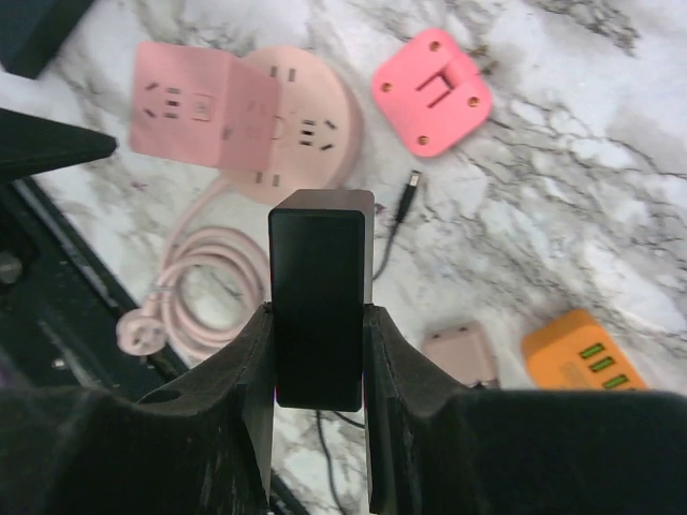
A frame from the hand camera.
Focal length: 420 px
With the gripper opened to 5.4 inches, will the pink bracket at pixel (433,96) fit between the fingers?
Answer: yes
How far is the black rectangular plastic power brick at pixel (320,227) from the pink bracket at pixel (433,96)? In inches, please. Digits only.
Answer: 6.5
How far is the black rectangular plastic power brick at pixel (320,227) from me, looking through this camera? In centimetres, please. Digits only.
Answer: 12.6
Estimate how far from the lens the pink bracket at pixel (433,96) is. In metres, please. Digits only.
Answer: 0.251
